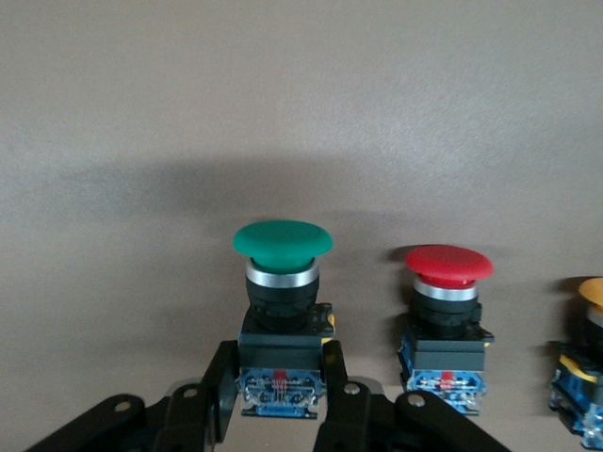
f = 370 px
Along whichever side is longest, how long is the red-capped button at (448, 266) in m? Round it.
About 0.04 m, I think.
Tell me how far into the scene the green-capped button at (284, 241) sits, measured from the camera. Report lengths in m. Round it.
Estimated at 0.15 m.
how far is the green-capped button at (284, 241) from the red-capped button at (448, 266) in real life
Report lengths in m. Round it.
I get 0.07 m.
